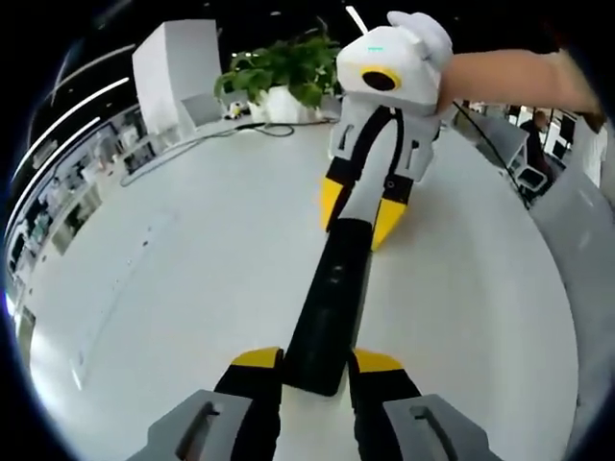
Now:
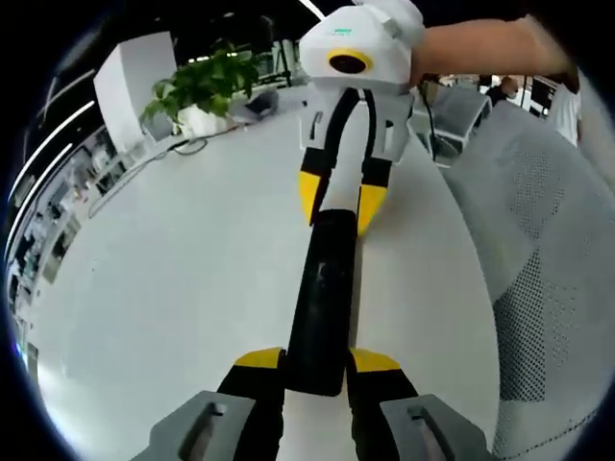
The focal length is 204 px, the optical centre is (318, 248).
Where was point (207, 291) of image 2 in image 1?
[424, 288]
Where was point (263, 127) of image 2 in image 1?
hidden
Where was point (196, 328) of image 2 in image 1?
[428, 330]
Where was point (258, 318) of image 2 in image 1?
[481, 310]
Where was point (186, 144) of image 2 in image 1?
[262, 127]
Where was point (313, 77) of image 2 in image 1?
moved
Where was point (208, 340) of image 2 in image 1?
[446, 339]
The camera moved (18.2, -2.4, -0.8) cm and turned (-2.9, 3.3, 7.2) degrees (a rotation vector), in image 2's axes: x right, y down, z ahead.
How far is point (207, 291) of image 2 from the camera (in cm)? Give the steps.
Match in image 1: (424, 288)
Lens distortion: too large to triangulate
Depth by eye ≈ 16.2 cm
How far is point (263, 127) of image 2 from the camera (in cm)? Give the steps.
Match in image 1: hidden, so can't triangulate
Depth by eye ≈ 44.2 cm
